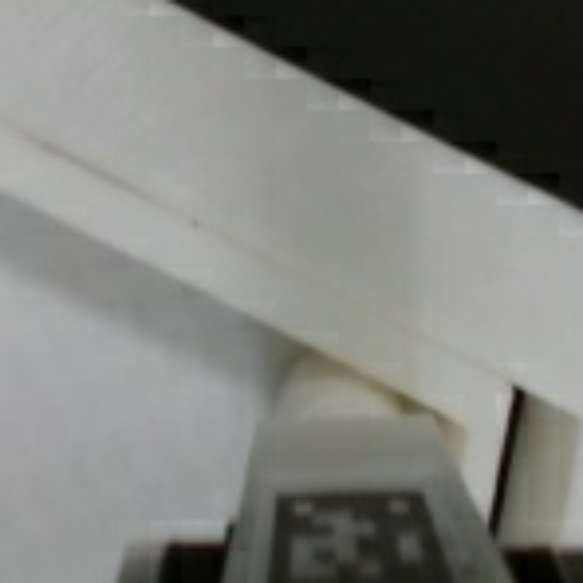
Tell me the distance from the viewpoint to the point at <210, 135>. 11.1 cm
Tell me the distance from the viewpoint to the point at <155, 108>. 11.1 cm
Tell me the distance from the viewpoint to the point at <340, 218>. 11.1 cm
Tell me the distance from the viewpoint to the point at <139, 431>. 14.5 cm
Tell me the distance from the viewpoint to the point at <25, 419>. 14.6 cm
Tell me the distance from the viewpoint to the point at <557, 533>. 11.4 cm
